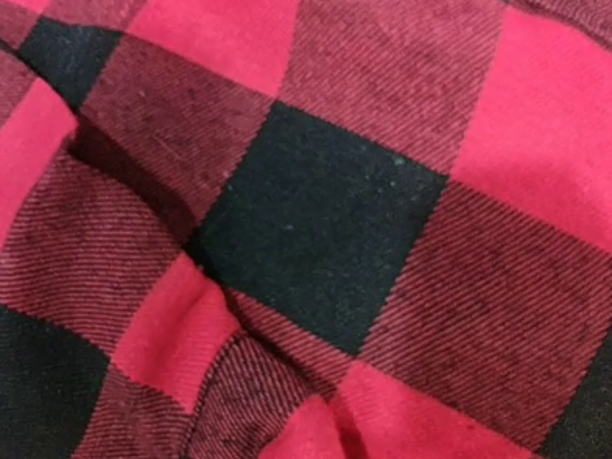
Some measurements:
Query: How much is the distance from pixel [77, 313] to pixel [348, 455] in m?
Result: 0.059 m
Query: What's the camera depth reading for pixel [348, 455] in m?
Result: 0.090 m
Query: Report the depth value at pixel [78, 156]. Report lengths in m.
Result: 0.110 m
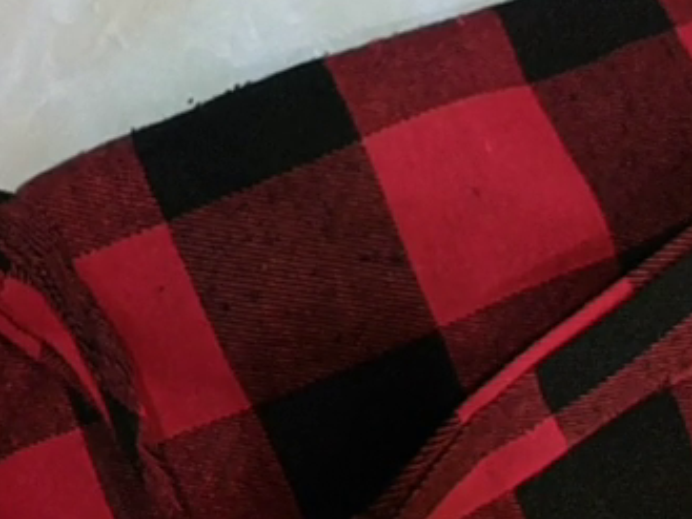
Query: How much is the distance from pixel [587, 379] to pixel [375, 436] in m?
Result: 0.041 m
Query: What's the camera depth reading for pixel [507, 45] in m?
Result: 0.140 m
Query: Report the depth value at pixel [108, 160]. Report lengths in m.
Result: 0.124 m
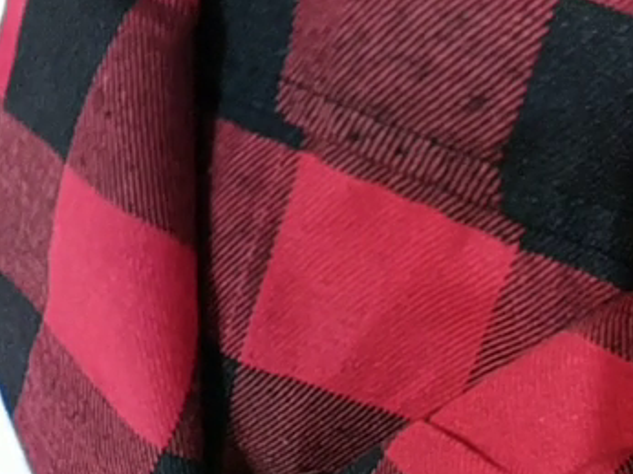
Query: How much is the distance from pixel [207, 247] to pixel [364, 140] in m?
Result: 0.040 m
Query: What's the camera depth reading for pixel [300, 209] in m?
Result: 0.111 m
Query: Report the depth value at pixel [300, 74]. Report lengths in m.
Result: 0.110 m
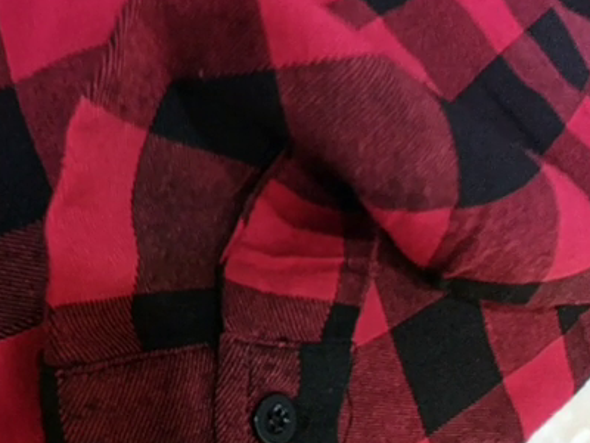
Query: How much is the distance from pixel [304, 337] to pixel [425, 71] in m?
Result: 0.106 m
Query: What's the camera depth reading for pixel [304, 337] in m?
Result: 0.119 m
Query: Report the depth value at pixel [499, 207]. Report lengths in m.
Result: 0.117 m
